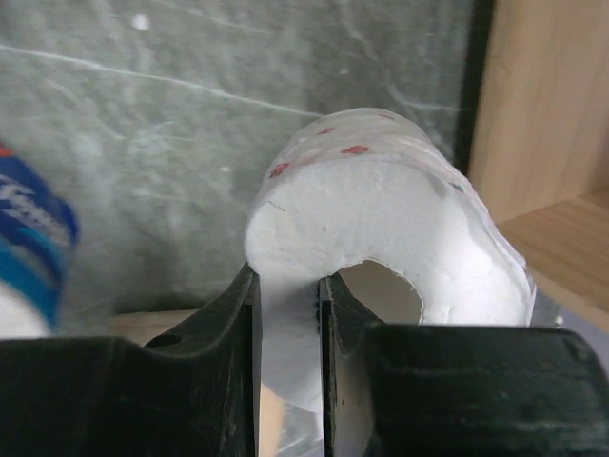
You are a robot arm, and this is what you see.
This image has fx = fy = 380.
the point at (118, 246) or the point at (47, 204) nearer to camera The closer one is the point at (47, 204).
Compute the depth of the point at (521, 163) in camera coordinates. The camera is 28.3 cm from the point at (521, 163).
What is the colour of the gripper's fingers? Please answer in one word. Black
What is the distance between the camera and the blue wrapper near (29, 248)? Maybe 15.9 cm.
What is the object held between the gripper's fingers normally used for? Wiping and cleaning
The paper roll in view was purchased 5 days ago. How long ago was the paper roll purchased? 5 days ago
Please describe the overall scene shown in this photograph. A black gripper is positioned over a white paper roll with small red marks on its outer surface. Beneath it is a grey-green, marble-like surface with pale veins and spots. Pieces of light wood are visible nearby, and a blurred blue and white object appears at the left edge.
